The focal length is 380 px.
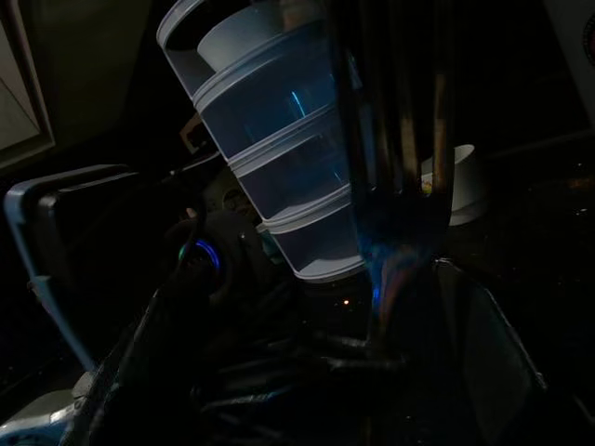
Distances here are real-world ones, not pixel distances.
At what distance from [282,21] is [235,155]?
0.613ft

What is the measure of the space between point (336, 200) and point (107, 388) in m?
0.454

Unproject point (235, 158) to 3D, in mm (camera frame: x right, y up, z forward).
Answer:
(-89, 82, 541)

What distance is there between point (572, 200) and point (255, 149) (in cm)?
38.0

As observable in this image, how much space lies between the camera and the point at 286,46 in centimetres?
47.7

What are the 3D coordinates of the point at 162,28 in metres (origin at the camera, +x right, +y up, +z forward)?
(-0.188, 0.259, 0.519)

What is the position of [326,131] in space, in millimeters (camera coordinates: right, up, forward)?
(40, 113, 509)

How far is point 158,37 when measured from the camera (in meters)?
0.533

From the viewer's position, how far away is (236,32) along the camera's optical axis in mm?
476

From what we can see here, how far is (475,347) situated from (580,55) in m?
0.271

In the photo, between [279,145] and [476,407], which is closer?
[476,407]

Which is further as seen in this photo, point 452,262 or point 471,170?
point 471,170

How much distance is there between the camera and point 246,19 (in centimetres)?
47.1

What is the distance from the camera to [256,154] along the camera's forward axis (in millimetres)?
525

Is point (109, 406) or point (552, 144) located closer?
point (109, 406)

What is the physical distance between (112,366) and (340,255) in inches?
19.30

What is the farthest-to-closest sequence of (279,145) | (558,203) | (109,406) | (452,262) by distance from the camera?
(279,145)
(558,203)
(452,262)
(109,406)

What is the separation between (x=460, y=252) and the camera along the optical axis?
0.425 meters

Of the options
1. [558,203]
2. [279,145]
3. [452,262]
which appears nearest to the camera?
[452,262]

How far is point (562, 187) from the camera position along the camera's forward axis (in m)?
0.423

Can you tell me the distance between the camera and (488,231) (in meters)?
0.428

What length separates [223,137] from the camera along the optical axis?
1.770 feet
